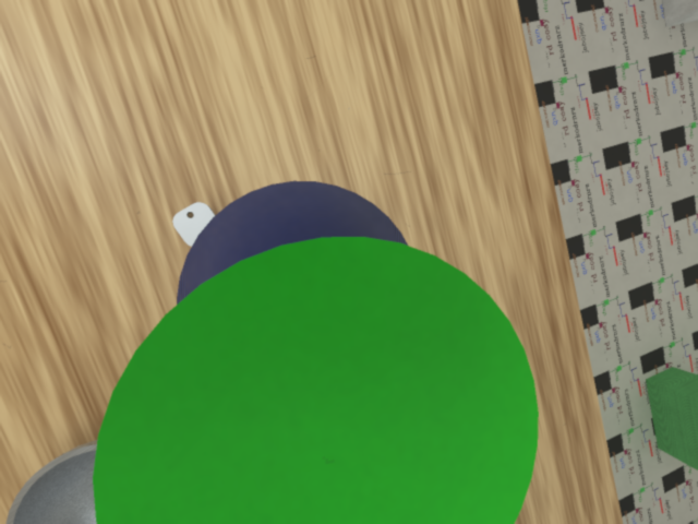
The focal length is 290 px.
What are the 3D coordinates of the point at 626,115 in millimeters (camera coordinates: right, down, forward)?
(1242, -657, 1301)

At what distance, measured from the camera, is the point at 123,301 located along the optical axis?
0.565 feet

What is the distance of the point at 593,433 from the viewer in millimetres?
245

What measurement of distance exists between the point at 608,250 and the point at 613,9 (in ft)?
3.415

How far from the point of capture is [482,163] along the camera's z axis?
0.211 metres

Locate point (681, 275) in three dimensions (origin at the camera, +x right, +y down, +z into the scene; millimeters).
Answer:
(1621, 67, 1418)

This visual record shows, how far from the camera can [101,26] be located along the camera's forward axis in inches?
6.38

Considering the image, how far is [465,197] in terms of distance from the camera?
0.210 metres

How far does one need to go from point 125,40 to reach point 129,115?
1.61 inches

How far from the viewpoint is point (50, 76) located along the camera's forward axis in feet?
0.521

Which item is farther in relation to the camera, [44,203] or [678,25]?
[678,25]

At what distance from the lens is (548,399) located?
9.22 inches

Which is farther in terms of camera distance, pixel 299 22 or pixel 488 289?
pixel 488 289

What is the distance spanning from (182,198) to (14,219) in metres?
0.086

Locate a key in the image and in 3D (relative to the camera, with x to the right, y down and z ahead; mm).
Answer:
[194, 223], at (-92, -23, 174)

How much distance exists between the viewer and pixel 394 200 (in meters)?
0.200

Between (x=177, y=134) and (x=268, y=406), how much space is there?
20.0 centimetres

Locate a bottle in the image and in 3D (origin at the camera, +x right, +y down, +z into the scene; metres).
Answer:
[319,381], at (-0.002, 0.008, 0.019)

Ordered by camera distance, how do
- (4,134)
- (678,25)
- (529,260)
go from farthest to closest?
(678,25) → (529,260) → (4,134)
